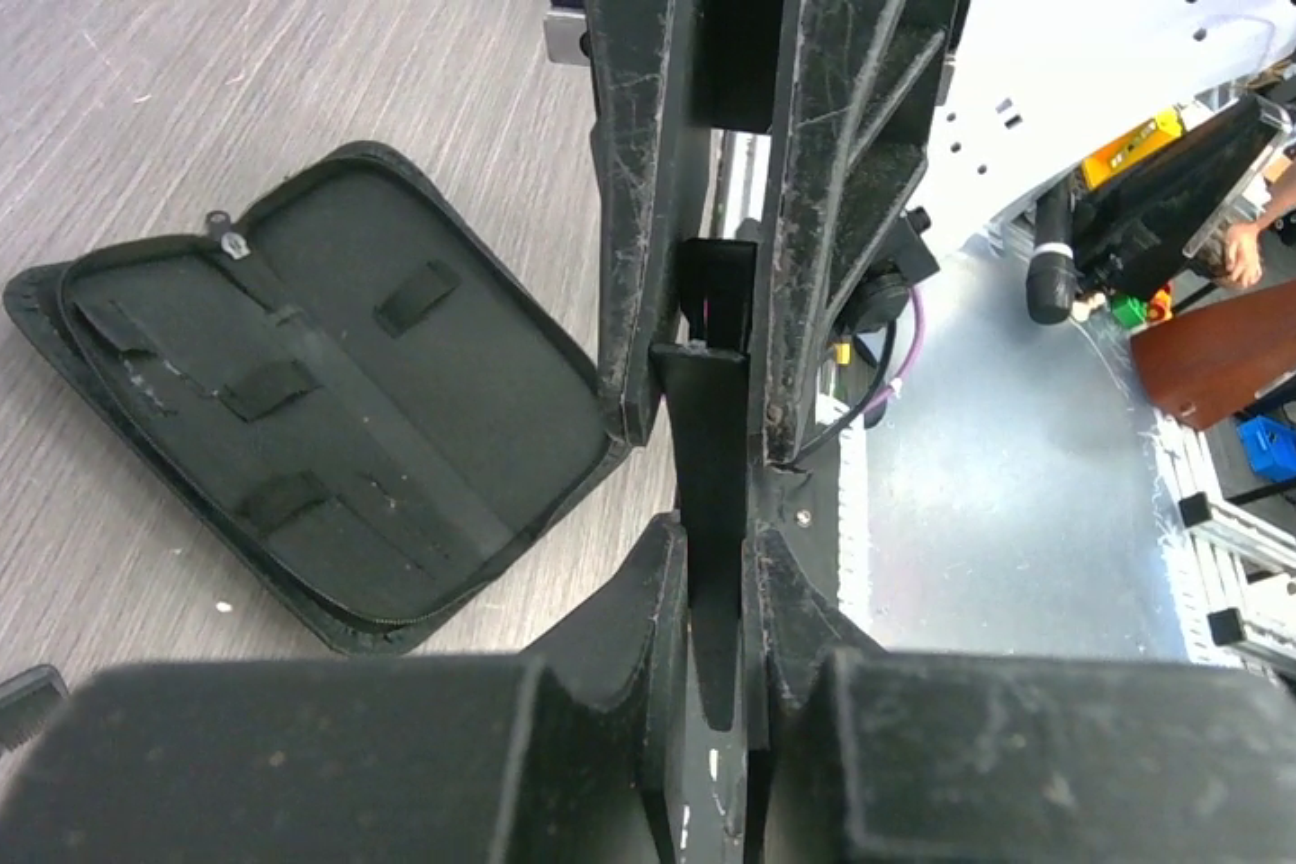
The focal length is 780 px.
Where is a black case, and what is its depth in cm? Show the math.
Location: (321, 360)
Opposite edges: (206, 236), (508, 564)
Apparent span = sqrt((508 - 206)^2 + (564 - 236)^2) = 446 px
Physical span: about 20.8 cm
Depth = focal length * physical span / apparent span = 780 * 20.8 / 446 = 36.4 cm
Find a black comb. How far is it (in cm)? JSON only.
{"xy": [4, 715], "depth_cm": 26.3}
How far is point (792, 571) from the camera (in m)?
0.11
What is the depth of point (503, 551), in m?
0.38
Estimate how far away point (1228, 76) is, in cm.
37.0
